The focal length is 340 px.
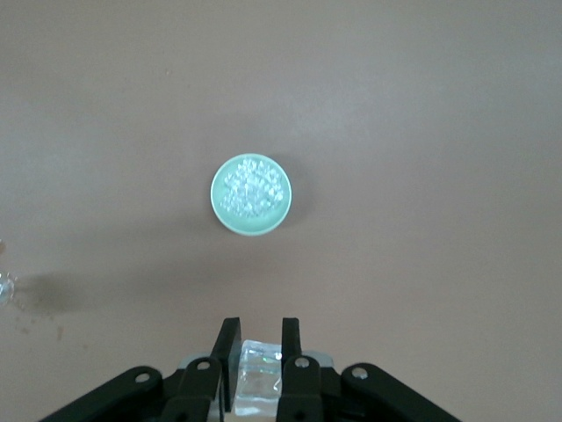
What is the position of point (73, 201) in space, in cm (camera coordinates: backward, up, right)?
(-61.8, 2.0, -38.4)

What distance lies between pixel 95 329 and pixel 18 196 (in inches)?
11.24

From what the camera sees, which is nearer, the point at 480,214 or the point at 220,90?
the point at 220,90

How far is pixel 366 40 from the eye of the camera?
1.891ft

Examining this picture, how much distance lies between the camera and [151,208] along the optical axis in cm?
62.1

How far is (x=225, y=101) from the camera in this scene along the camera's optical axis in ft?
1.942

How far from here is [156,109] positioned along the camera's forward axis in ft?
1.946

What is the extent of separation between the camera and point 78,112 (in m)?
0.592

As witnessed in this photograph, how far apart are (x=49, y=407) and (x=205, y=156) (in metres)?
0.606

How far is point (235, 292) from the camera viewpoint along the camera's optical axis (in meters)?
0.649

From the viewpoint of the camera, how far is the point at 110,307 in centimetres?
65.1

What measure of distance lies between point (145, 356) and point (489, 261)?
0.695 metres

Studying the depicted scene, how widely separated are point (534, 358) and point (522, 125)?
46.3 centimetres

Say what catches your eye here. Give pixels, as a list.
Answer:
- clear glassy block (258, 379)

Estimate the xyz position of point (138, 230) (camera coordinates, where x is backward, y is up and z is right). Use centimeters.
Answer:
(-62.8, -3.4, -26.8)

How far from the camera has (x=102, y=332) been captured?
66.0 centimetres

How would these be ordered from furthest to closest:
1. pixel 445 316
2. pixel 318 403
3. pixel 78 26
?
1. pixel 445 316
2. pixel 78 26
3. pixel 318 403

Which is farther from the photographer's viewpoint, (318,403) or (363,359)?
(363,359)
